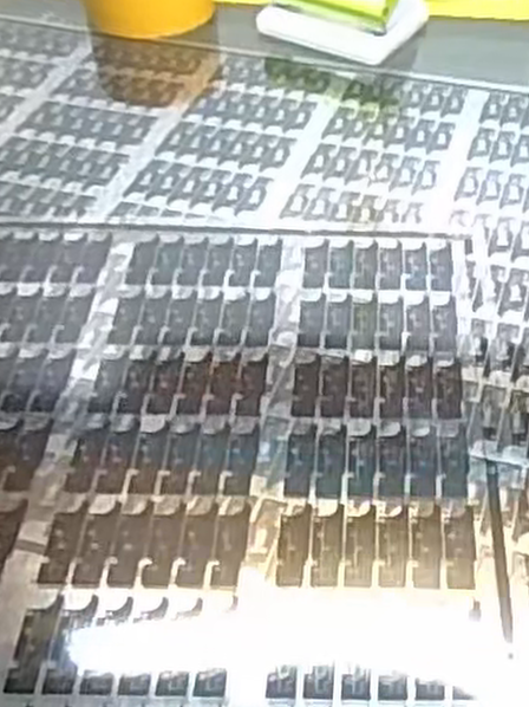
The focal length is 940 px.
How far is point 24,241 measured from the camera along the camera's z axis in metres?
0.511

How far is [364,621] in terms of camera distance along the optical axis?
334 millimetres

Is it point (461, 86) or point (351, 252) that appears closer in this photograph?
point (351, 252)

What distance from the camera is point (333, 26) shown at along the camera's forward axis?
0.655 m

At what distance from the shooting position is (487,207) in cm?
51.6

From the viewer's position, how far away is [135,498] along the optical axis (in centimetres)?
38.4

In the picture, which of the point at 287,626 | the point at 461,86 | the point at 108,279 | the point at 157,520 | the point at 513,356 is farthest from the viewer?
the point at 461,86

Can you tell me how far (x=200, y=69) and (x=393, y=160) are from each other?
165 mm

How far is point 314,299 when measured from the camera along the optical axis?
465 mm

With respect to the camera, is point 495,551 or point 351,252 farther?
point 351,252

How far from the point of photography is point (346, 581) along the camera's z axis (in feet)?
1.138

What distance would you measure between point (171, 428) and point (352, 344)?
9.5 cm

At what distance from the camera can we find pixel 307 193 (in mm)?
532

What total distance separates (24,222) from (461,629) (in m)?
0.327

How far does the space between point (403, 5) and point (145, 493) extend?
418mm

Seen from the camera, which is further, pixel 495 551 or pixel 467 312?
pixel 467 312

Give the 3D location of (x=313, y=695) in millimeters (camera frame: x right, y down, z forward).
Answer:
(17, 117, 315)

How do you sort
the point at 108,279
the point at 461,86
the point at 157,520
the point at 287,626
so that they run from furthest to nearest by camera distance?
the point at 461,86
the point at 108,279
the point at 157,520
the point at 287,626

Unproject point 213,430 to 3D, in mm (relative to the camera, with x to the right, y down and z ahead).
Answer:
(-21, 34, 407)

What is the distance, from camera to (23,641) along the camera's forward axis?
34.0cm

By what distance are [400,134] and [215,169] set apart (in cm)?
11.6

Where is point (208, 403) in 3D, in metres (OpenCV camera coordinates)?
(-0.024, 0.023, 0.420)
